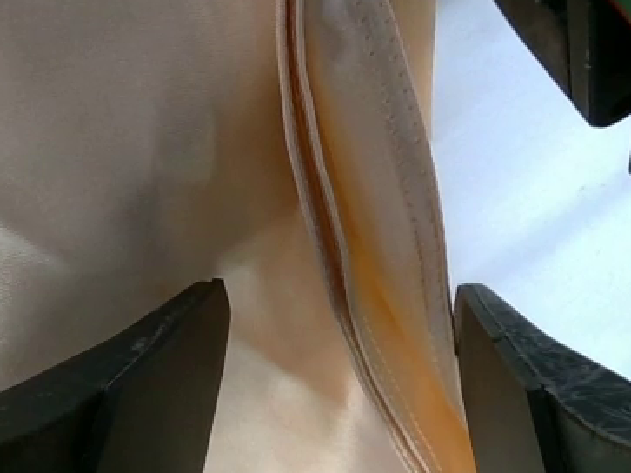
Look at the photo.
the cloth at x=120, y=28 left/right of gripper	Left
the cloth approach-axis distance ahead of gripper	2.2 centimetres
